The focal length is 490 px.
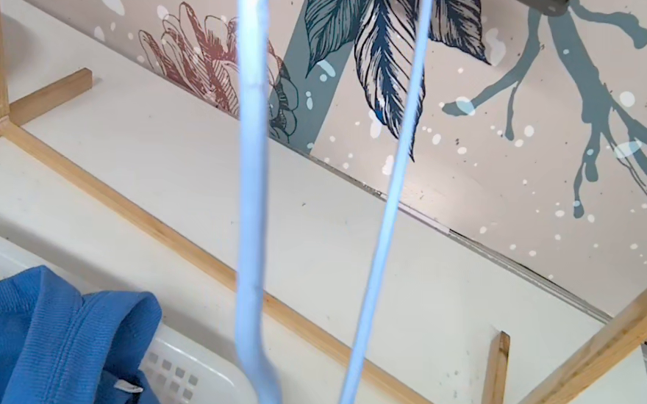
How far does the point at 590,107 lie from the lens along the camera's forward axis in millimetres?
619

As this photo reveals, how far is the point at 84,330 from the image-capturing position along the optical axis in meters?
0.268

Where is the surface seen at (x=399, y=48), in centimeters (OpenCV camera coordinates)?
(10.0, -19.1, 65.0)

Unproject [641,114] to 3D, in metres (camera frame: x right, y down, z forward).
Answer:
(0.380, -0.100, 0.603)

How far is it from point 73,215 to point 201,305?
0.159 meters

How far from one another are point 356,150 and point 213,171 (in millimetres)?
221

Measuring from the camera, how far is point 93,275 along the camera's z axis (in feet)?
1.522

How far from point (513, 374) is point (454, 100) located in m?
0.325

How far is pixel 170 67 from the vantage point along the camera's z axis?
74.2 centimetres

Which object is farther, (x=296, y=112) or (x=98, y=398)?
(x=296, y=112)

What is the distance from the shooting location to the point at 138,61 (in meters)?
0.751

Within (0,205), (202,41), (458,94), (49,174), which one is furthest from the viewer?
(202,41)

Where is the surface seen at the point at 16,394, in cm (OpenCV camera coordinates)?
(-14.3, 8.3, 22.9)

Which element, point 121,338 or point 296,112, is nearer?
point 121,338

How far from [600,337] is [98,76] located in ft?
2.085

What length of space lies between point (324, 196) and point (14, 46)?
453 mm

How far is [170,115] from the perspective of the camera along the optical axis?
2.151 ft

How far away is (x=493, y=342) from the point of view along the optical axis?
592 millimetres

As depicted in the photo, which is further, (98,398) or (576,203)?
(576,203)

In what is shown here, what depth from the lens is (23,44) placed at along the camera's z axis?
64.4cm

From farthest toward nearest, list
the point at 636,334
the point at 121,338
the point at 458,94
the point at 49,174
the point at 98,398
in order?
the point at 458,94 > the point at 49,174 > the point at 636,334 > the point at 121,338 > the point at 98,398

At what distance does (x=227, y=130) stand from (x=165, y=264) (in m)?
0.237

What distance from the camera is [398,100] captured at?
2.251ft
